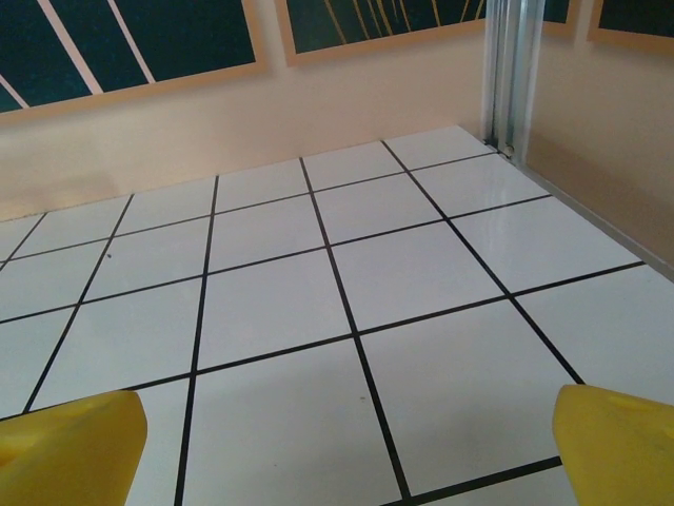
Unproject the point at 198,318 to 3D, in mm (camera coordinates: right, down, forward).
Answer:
(-96, 43, 289)

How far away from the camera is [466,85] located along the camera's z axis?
1.594 ft

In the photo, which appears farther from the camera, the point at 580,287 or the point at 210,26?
the point at 210,26

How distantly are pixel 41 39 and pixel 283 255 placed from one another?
31.6 cm

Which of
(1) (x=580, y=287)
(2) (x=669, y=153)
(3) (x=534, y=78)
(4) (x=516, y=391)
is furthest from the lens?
(3) (x=534, y=78)

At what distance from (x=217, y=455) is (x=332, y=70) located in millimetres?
394

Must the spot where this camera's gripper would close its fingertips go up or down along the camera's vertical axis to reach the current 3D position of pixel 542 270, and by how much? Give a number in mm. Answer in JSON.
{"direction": "up", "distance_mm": 26}

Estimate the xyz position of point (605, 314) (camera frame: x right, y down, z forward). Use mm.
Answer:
(157, 33, 241)

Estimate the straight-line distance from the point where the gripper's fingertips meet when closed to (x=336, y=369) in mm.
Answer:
146

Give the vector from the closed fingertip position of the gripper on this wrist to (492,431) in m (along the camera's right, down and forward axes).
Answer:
(0.071, 0.047, 0.101)

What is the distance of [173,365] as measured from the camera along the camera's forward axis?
10.12 inches

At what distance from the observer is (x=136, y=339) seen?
0.917ft

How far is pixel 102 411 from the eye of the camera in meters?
0.08

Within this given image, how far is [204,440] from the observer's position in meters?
0.21

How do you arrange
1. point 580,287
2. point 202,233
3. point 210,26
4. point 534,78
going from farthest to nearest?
point 534,78
point 210,26
point 202,233
point 580,287

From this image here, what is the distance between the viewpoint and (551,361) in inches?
8.70

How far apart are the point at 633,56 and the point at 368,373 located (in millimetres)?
324

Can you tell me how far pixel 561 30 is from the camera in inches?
15.54

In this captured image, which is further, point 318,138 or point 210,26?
point 318,138

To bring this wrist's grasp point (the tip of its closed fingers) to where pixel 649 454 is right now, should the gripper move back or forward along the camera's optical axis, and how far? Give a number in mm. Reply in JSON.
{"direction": "back", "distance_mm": 28}

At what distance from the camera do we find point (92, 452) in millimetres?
76

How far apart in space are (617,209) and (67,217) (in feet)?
1.81

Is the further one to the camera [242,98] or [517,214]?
[242,98]

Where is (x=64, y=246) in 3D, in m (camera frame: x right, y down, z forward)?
(-0.266, -0.011, 0.403)

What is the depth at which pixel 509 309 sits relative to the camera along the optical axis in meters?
0.26

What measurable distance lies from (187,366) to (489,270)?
0.21m

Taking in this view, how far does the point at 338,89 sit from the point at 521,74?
7.85 inches
